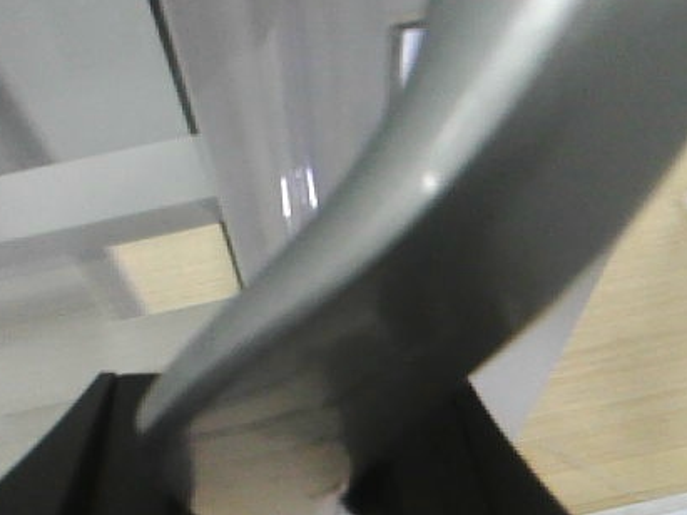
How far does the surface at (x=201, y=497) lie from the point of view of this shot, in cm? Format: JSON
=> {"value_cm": 9.3}
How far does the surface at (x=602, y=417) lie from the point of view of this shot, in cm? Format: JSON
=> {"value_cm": 111.2}
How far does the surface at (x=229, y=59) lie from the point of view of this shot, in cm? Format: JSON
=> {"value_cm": 16.2}
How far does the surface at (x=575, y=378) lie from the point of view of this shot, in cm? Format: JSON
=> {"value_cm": 113.7}
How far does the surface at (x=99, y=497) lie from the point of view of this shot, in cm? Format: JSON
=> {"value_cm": 8.9}
